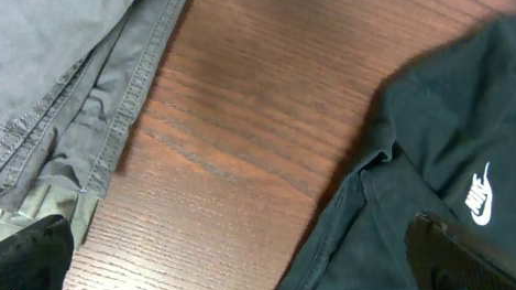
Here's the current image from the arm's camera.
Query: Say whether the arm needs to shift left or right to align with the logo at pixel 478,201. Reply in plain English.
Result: Aligning the TCP with the logo at pixel 478,201 requires a shift to the right.
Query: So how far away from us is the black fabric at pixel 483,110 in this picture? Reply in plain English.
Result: Relative to the camera, the black fabric at pixel 483,110 sits at a depth of 29.6 centimeters.
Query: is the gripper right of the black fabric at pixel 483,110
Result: no
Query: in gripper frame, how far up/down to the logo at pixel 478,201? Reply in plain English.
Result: For the arm to point straight at the logo at pixel 478,201, its up/down shift in the gripper's own frame is 12.3 centimeters down.
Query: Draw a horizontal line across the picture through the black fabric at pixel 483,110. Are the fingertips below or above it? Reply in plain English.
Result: The fingertips appear below the black fabric at pixel 483,110 in the picture.
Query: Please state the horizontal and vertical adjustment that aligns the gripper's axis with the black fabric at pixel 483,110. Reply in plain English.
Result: To line the gripper up with the black fabric at pixel 483,110 in its own frame, it should move 20.3 centimeters right and 6.1 centimeters down.
